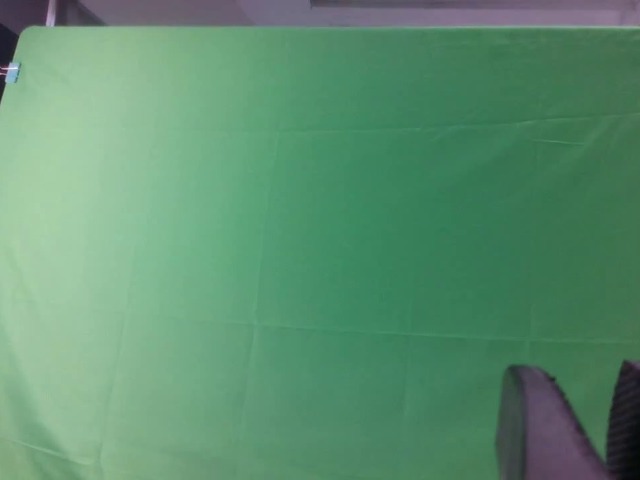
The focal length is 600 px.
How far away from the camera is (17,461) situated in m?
0.805

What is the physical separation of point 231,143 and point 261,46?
0.149m

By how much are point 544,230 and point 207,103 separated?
0.497 meters

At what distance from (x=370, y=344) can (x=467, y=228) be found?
18.4cm

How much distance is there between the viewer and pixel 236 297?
79.8 cm

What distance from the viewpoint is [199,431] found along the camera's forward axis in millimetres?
761

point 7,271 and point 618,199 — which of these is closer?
point 618,199

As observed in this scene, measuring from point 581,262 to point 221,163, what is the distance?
1.595ft

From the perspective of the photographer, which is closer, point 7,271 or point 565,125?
point 565,125

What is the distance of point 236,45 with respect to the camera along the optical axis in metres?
0.891

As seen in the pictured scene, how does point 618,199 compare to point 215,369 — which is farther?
point 215,369

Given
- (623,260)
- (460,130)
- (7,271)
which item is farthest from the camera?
(7,271)

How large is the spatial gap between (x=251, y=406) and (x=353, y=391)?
132 millimetres

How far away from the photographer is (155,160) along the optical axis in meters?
0.880

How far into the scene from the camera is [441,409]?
679 mm

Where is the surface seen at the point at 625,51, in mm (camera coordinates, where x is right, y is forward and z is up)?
(364, 706, 226)

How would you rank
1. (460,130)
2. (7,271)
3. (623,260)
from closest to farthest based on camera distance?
1. (623,260)
2. (460,130)
3. (7,271)

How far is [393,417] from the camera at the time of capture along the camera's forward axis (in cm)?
69.4

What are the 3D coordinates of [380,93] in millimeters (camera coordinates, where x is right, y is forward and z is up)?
(81, 806, 195)

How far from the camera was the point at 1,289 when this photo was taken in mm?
875

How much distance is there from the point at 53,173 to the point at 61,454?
0.393 m

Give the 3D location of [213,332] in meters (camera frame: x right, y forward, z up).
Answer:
(-0.138, 0.794, -0.120)

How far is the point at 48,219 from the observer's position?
896mm
